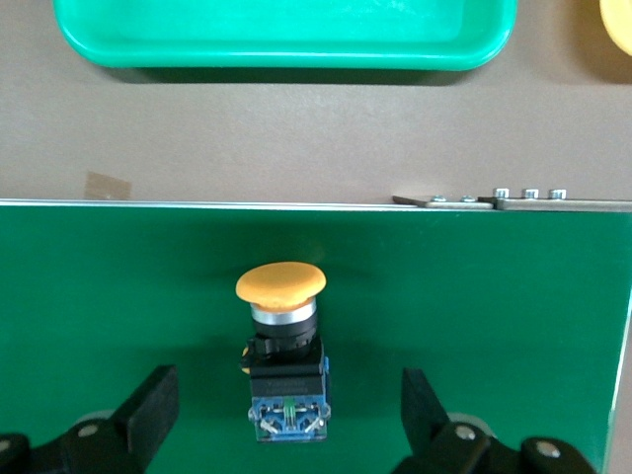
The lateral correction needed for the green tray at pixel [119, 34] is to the left.
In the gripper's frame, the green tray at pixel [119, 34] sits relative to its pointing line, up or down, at 17.5 cm up.
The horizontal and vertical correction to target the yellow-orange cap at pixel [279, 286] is 0.6 cm left and 3.8 cm up.
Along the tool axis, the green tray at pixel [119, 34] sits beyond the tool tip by 8.6 cm.
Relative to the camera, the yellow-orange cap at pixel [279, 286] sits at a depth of 16.6 cm.
